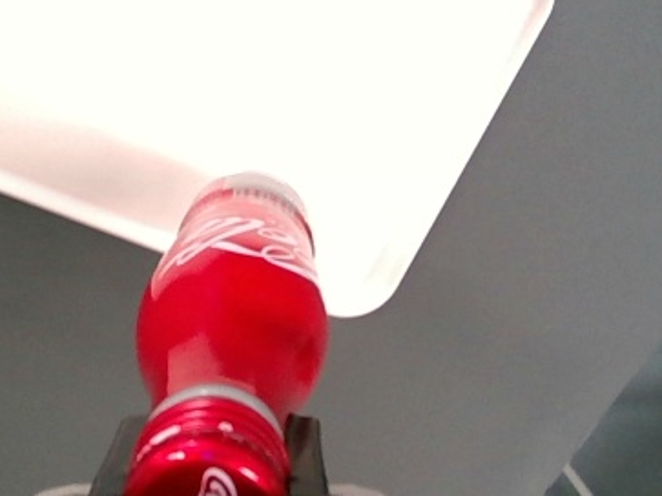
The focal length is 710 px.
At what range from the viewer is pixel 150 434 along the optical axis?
0.129m

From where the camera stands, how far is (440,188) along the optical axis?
454 millimetres

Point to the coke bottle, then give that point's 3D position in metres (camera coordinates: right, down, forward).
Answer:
[228, 290], at (-0.025, 0.010, 0.171)

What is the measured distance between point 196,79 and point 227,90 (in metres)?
0.019

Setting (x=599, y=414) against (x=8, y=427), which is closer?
(x=8, y=427)

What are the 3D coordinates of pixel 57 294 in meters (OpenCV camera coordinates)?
(-0.173, 0.030, 0.431)

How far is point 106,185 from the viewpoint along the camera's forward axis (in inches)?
16.16

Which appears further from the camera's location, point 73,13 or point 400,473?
point 400,473

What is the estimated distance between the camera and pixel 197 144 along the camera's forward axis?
0.412 metres

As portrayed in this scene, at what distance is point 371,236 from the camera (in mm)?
457

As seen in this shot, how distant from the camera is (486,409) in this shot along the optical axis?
0.534 meters

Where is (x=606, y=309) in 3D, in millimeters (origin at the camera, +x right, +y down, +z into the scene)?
(193, 43, 522)

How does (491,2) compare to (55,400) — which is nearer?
(491,2)

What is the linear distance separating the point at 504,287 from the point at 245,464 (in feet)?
1.308

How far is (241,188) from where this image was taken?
0.767 ft

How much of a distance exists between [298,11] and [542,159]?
186 mm

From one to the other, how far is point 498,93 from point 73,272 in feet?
0.936

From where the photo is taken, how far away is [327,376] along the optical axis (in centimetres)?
49.6
